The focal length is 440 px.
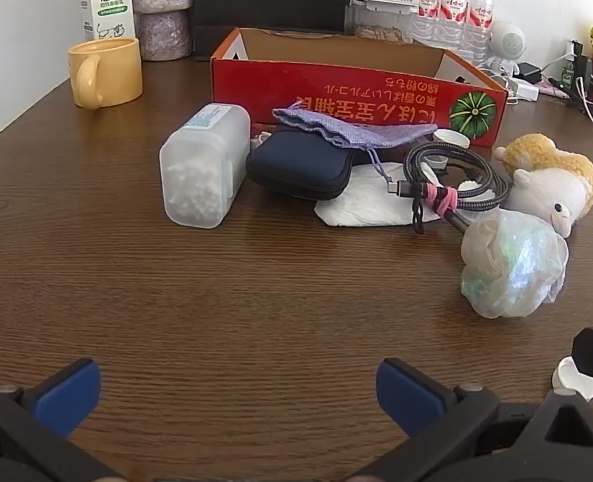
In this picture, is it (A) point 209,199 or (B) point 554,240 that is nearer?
(B) point 554,240

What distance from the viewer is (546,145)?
360 millimetres

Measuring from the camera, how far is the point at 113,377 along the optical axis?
0.629 ft

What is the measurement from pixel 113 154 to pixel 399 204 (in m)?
0.268

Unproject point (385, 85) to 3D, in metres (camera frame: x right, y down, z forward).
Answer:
(0.097, -0.162, 0.430)

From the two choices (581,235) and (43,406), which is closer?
(43,406)

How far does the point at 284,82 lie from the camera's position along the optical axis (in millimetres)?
430

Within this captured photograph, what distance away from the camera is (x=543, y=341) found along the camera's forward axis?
0.769ft

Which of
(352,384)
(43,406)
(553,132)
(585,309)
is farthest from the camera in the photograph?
(553,132)

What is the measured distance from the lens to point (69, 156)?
382 millimetres

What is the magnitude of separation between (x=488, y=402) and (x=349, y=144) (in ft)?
0.849

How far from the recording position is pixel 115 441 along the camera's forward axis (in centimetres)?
16.5

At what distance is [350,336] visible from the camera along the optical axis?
22.9cm

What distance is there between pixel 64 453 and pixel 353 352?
176 mm

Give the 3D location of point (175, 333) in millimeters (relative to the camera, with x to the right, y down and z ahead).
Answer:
(-63, 49, 219)

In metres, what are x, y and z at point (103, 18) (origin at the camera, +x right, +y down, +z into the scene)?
(-0.300, -0.367, 0.588)

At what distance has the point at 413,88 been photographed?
430mm

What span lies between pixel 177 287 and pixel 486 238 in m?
0.183

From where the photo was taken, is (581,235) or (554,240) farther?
(581,235)

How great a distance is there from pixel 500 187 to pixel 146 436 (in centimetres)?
31.3

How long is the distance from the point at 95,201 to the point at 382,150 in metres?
0.239

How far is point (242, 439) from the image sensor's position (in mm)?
175

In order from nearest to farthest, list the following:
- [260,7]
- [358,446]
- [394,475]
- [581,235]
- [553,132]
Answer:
1. [394,475]
2. [358,446]
3. [581,235]
4. [553,132]
5. [260,7]
